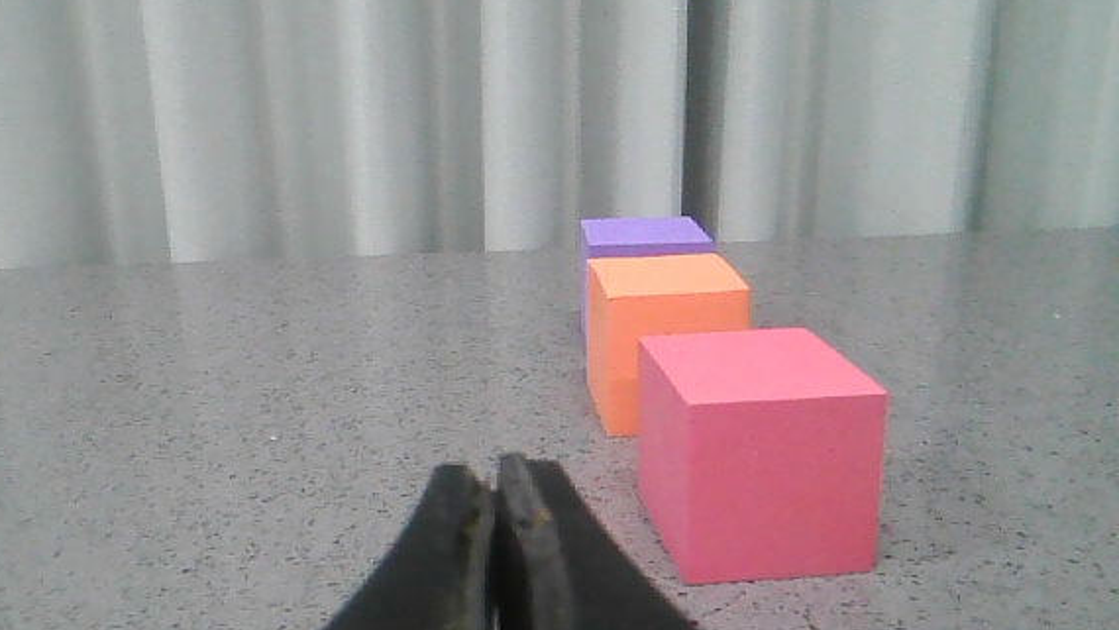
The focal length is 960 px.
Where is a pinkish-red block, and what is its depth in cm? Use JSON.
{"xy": [762, 424], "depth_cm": 28.2}
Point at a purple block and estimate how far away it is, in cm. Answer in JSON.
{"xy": [605, 234], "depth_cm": 49.0}
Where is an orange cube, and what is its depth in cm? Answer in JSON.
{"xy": [680, 293], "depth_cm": 38.3}
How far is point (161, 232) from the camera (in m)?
0.72
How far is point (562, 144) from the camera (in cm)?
71.9
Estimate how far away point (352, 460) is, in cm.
38.6
